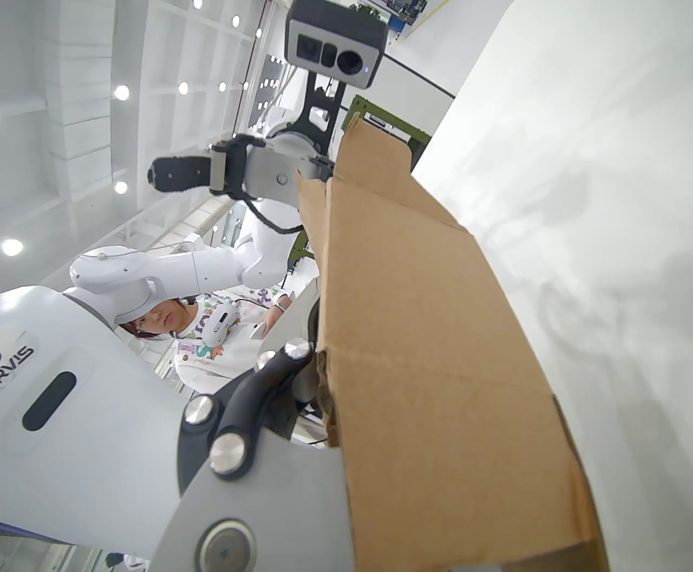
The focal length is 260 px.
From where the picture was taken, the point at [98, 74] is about 330.1 cm away.
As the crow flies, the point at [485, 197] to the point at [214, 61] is 631.8 cm.
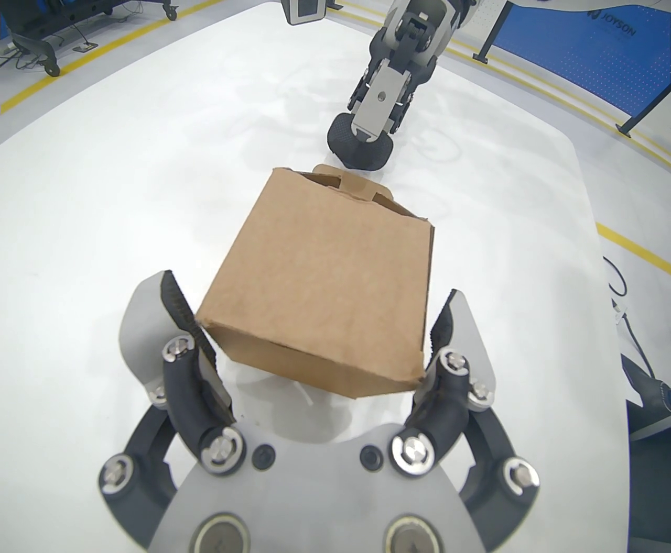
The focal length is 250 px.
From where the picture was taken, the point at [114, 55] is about 134.6 cm away.
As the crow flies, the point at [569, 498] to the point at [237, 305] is 25.0 cm.
